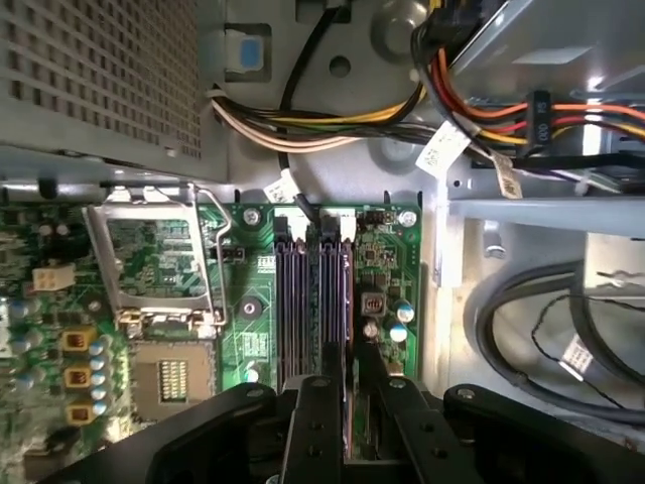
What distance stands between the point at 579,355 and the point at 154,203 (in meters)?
0.217

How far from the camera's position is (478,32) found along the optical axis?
0.384 ft

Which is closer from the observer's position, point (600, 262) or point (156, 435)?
point (156, 435)

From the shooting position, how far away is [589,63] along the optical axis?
12.7cm

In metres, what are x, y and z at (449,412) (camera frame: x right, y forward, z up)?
(0.033, 0.105, -0.044)

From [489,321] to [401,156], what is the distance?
94 millimetres

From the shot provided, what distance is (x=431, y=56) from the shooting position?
0.440ft

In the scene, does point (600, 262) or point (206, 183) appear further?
point (206, 183)

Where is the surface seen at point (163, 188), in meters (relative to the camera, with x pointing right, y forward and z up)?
(-0.069, 0.172, 0.025)

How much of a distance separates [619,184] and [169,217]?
190mm

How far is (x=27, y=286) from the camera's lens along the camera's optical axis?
18.4 centimetres

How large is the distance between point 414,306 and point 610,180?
3.92 inches

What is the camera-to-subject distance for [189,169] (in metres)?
0.142

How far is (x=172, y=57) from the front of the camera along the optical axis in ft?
0.408

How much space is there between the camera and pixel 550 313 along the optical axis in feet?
0.673

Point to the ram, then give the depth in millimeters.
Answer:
(349, 301), 173 millimeters

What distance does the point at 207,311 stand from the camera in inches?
7.28

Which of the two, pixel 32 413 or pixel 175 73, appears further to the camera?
pixel 32 413
